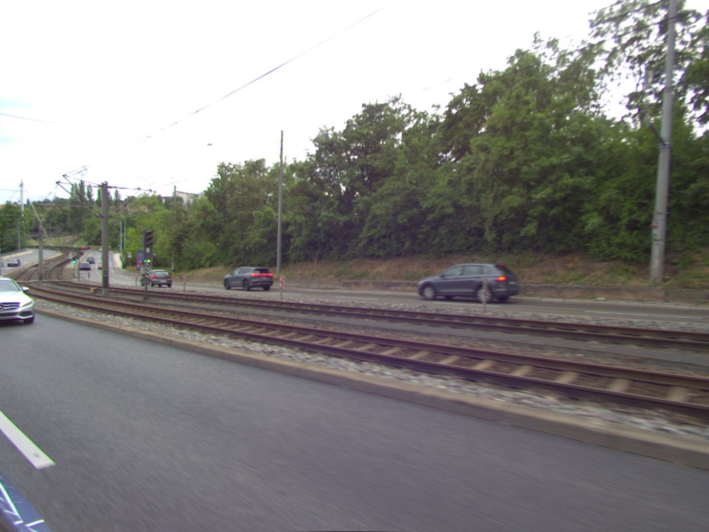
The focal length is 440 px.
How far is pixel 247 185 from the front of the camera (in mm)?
43041

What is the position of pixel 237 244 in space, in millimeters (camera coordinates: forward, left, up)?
(44563, 11870, 2077)

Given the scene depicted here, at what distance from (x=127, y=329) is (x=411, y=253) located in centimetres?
1885

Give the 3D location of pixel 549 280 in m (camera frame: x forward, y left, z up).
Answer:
(19.50, -8.57, -0.63)

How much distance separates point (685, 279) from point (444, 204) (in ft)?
36.5

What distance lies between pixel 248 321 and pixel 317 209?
823 inches

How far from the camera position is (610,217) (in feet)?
63.2

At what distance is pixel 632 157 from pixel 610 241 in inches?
139

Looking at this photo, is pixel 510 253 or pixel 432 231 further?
pixel 432 231

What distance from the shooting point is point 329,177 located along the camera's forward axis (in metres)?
31.8

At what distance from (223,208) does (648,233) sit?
41562 millimetres

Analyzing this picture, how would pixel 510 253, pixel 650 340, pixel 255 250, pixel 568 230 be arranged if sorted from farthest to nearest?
1. pixel 255 250
2. pixel 510 253
3. pixel 568 230
4. pixel 650 340

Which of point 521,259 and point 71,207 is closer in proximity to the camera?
point 521,259

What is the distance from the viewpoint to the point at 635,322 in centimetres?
1024

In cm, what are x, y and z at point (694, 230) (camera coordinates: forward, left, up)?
(1740, -1325, 135)

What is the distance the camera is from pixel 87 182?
2481 cm

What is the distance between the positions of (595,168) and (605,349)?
1489 cm

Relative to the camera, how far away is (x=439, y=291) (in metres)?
19.4

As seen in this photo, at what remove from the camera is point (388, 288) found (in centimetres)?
2604

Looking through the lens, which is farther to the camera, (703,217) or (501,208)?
(501,208)

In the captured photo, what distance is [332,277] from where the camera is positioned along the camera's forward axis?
30.6 meters

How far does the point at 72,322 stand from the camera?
13.5 meters

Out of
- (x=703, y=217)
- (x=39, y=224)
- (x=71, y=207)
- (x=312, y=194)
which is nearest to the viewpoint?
(x=703, y=217)
